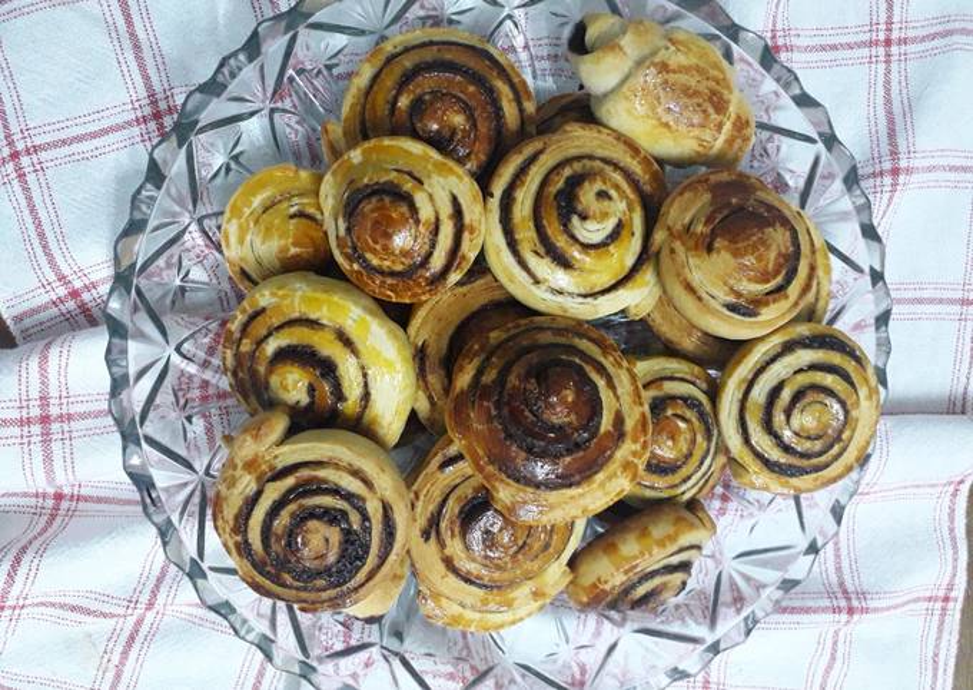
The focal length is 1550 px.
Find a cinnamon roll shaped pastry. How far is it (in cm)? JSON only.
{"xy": [548, 418], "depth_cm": 53.2}
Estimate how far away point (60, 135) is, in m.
0.661
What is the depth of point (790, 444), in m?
0.568
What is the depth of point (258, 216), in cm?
56.4
